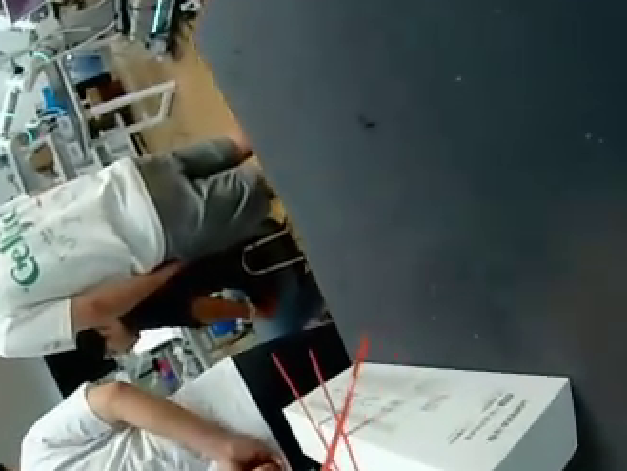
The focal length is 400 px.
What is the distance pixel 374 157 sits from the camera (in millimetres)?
320

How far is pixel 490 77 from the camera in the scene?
0.686ft

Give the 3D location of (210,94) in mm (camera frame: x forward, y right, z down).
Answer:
(2307, -586, -887)

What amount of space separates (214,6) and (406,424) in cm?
46.7

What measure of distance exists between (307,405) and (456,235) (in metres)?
0.23

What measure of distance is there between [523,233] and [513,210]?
0.050 ft

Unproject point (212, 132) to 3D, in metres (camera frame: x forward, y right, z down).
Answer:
(2.502, -0.624, -0.687)

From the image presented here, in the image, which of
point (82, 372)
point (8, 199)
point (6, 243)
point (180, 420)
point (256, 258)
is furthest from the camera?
point (8, 199)

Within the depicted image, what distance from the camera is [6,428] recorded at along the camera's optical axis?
8.705 feet

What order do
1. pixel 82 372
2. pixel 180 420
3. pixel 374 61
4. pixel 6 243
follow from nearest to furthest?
pixel 374 61
pixel 180 420
pixel 6 243
pixel 82 372

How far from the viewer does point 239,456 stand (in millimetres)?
695

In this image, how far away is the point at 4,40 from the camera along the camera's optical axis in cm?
205.3

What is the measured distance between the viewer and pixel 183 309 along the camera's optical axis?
116.2 centimetres

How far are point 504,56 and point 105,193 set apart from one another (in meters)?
1.00

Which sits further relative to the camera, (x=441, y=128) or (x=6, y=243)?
(x=6, y=243)

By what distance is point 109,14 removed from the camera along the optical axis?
2.03 metres

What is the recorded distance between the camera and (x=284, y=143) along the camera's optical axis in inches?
16.49

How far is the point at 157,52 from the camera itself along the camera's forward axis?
238.4cm

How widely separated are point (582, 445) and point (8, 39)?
134.42 inches

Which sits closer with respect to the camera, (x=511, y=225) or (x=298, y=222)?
(x=511, y=225)

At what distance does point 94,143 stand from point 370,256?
3.24m

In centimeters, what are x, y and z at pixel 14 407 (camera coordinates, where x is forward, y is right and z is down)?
(306.6, -313.6, 165.3)
